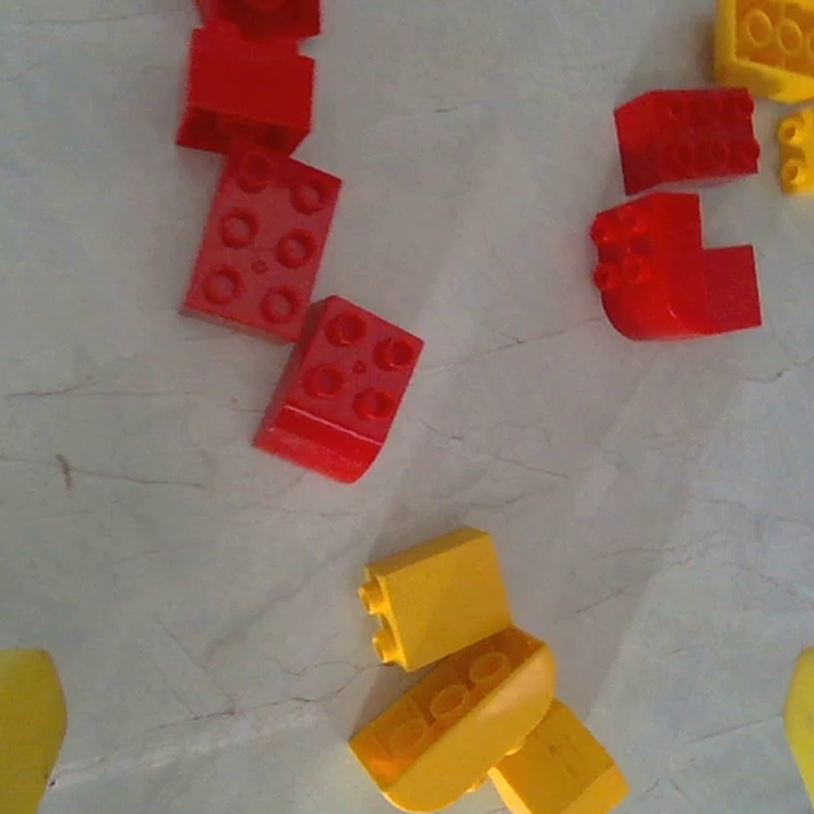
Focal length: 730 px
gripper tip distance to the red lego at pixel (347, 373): 121 millimeters
